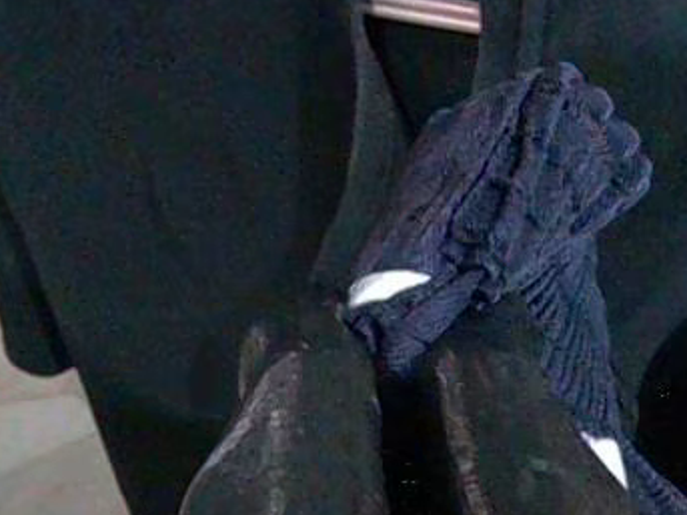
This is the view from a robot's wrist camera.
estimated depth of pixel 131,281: 35.7 cm
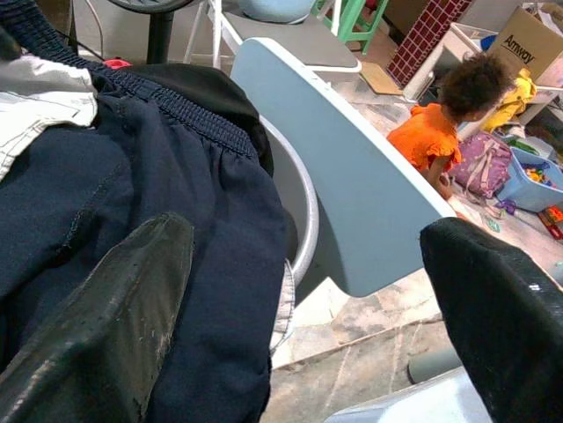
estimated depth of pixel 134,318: 6.6 cm
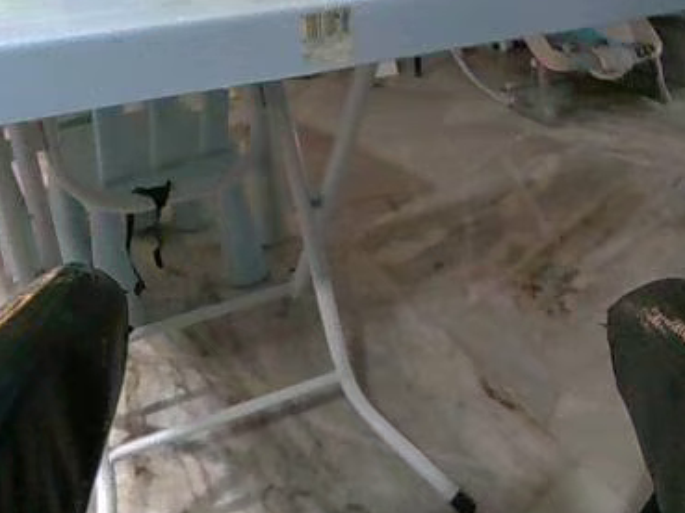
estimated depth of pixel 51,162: 99.4 cm
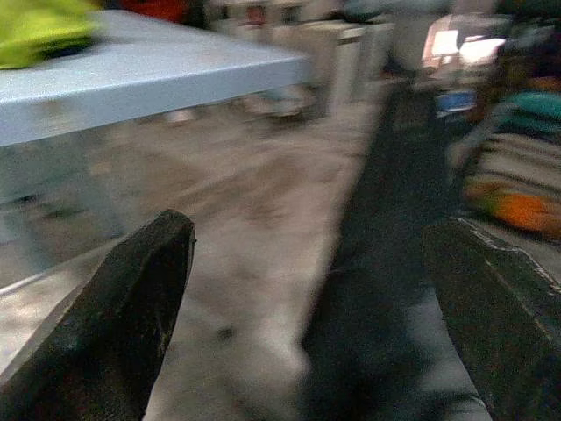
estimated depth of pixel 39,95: 35.4 cm
